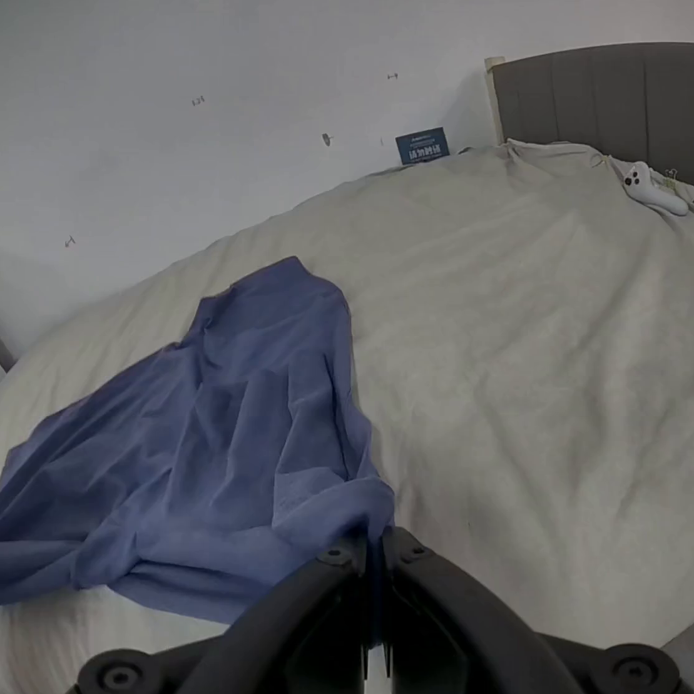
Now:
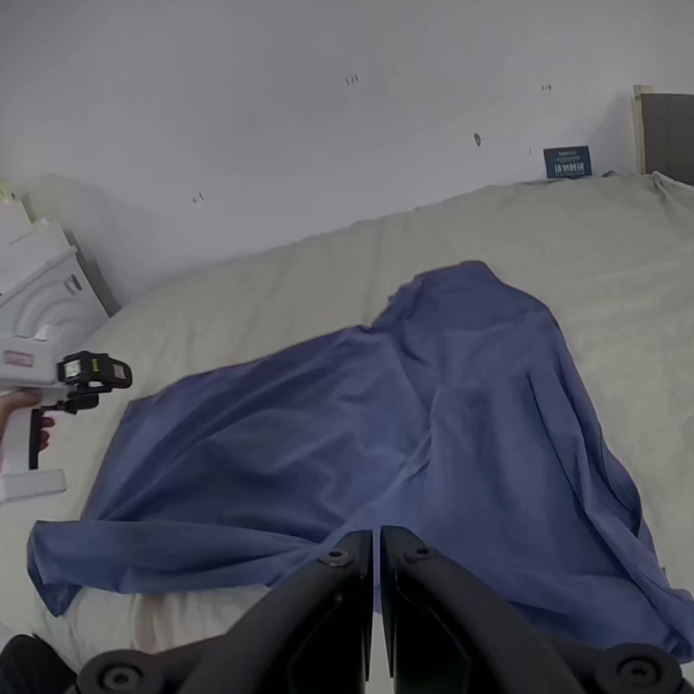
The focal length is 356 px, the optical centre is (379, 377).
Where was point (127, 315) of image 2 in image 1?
[18, 368]
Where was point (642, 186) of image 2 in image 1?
[493, 155]
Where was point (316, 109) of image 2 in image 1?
[168, 136]
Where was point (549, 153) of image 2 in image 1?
[401, 141]
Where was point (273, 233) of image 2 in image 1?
[143, 265]
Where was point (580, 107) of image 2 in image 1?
[431, 90]
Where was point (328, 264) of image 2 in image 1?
[176, 288]
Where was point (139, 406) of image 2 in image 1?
[15, 452]
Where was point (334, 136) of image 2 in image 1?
[187, 159]
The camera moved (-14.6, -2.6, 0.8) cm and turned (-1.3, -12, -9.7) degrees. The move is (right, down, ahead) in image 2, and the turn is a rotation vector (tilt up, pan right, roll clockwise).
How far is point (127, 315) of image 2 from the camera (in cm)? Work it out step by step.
In image 1: (18, 368)
Lens distortion: too large to triangulate
Depth ~ 101.3 cm
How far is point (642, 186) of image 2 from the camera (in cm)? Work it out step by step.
In image 1: (493, 155)
Lens distortion: too large to triangulate
Depth ~ 71.2 cm
